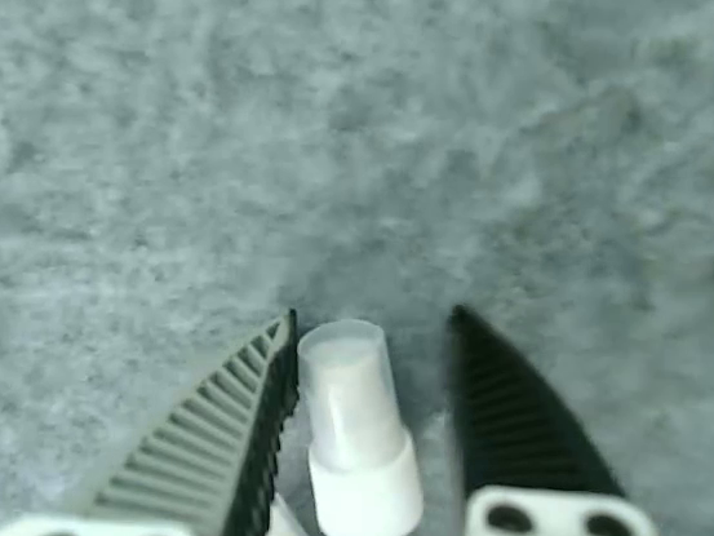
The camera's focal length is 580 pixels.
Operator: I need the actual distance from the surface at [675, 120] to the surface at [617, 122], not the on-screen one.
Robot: roughly 1.1 centimetres
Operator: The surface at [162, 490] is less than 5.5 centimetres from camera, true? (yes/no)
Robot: No
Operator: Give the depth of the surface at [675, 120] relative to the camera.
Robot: Its depth is about 11.3 centimetres.
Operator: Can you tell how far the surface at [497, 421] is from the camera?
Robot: Estimated at 9.7 centimetres.
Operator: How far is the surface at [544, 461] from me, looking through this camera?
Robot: Roughly 8.8 centimetres from the viewpoint.
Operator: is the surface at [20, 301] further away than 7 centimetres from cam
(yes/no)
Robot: Yes
